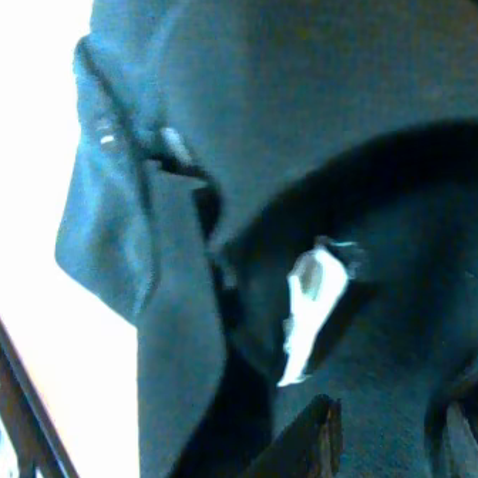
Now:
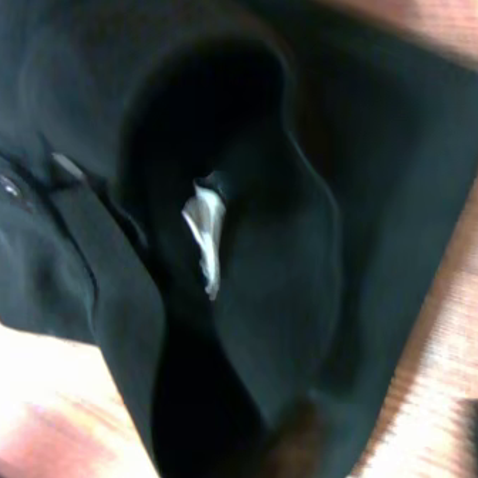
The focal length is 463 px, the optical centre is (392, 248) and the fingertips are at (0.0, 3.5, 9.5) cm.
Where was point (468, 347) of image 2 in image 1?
out of view
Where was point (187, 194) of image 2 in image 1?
[302, 246]
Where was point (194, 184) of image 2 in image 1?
[316, 240]
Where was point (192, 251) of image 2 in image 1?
[283, 305]
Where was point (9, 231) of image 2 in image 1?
[95, 171]
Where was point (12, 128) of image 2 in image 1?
[134, 72]
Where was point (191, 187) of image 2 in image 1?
[311, 240]
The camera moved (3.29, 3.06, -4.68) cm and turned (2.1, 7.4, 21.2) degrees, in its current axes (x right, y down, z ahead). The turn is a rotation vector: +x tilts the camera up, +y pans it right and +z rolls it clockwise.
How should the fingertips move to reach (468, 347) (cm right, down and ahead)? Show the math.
Same point in image 1: out of view, so can't triangulate
Depth by eye ≈ 17.3 cm
Right of the camera = (x − centre x) × depth / focal length = (468 − 392) × 17.3 / 463 = 2.8 cm
Down from the camera = (y − centre y) × depth / focal length = (347 − 248) × 17.3 / 463 = 3.7 cm
From the fingertips = (right, down, depth) − fingertips = (2.8, 3.7, 17.3) − (0.0, 3.5, 9.5) = (2.8, 0.2, 7.8) cm
If I closed now, would that point be between the fingertips? no
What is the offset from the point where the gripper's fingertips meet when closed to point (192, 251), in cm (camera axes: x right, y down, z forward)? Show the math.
Same point in image 1: (283, 305)
Lens distortion: small
Corrected for the turn = (283, 305) rotated by (-2.1, -7.4, -21.2) degrees = (251, 373)
Disparity in y = 373 − 251 = 122 px
Pixels from centre = 373 − 248 = 125 px
Depth = (focal length × move down − pixels from centre × move ahead) / disparity = (463 × 3.06 − 125 × (-4.68)) / 122 = (1416.78 − (-585)) / 122 = 2001.78 / 122 = 16.4 cm
Right of the camera = (x − centre x) × depth / focal length = (192 − 392) × 16.4 / 463 = -7.1 cm
Down from the camera = (y − centre y) × depth / focal length = (251 − 248) × 16.4 / 463 = 0.1 cm
From the fingertips = (right, down, depth) − fingertips = (-7.1, 0.1, 16.4) − (0.0, 3.5, 9.5) = (-7.1, -3.4, 6.9) cm
If I closed now, would that point be between the fingertips? no
